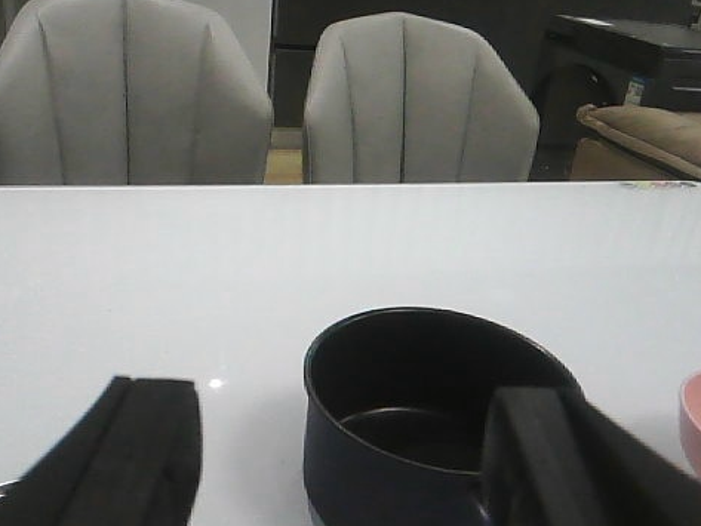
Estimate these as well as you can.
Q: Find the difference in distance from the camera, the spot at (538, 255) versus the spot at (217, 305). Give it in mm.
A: about 178 mm
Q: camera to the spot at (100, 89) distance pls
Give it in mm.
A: about 1271 mm
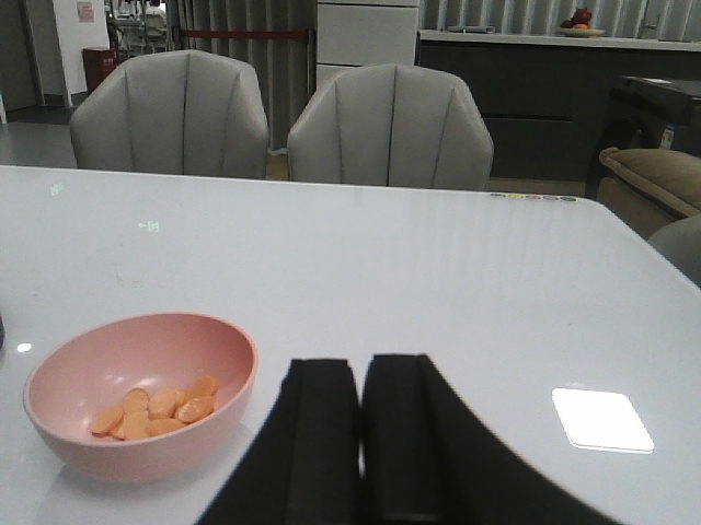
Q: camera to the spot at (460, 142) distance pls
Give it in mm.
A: about 1225 mm
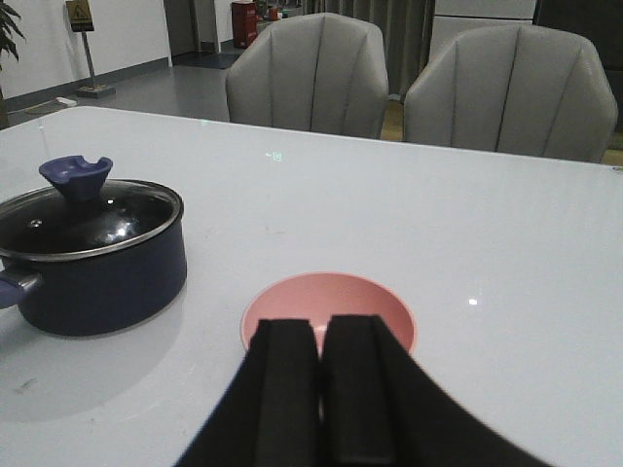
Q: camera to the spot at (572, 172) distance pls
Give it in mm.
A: about 779 mm
